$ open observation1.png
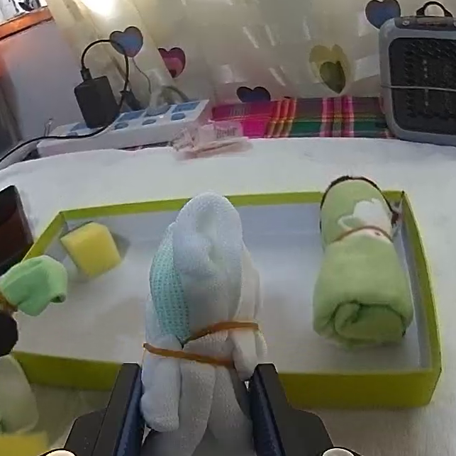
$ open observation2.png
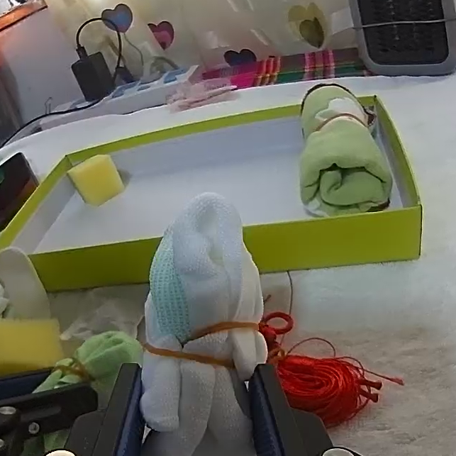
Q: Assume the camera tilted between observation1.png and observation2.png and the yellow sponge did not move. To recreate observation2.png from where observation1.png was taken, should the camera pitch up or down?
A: Down.
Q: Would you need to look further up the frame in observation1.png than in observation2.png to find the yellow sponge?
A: No.
